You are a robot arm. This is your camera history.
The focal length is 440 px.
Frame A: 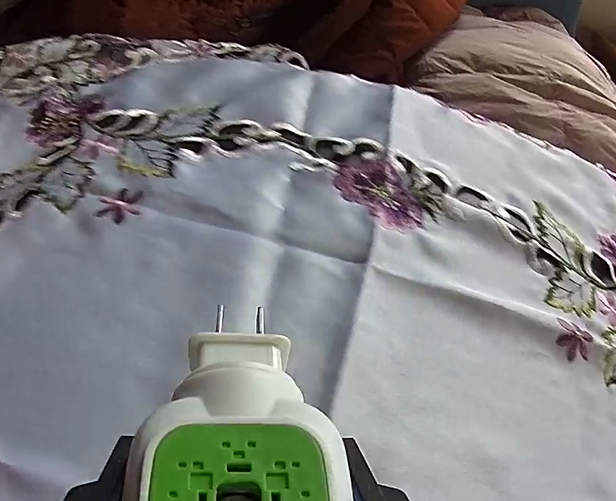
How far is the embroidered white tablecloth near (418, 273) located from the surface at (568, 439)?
It comes to 11.8 cm.

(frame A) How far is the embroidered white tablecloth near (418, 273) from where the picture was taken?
23.0 cm from the camera.

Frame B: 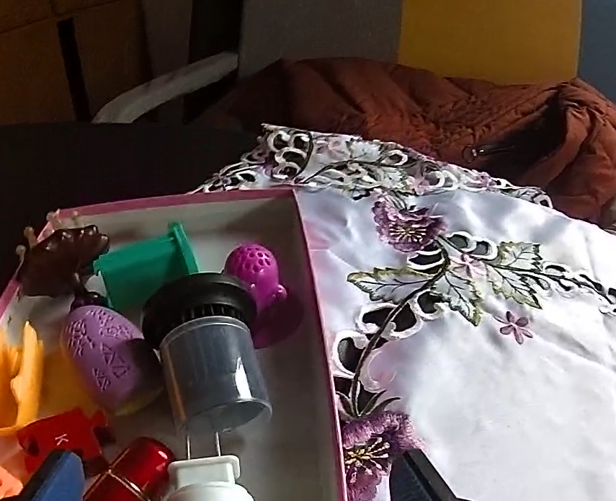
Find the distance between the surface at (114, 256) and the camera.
The camera is 24.8 cm from the surface at (114, 256).

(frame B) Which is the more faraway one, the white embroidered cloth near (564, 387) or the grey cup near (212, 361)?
I think the white embroidered cloth.

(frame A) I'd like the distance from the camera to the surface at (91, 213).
I'd say 21.9 cm.

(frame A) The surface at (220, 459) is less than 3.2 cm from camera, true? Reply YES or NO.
NO

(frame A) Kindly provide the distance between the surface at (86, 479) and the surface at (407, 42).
Around 55.7 cm, point to point.

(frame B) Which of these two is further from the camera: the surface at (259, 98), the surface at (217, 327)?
I think the surface at (259, 98).

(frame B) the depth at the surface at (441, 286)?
Somewhere near 29.2 cm.

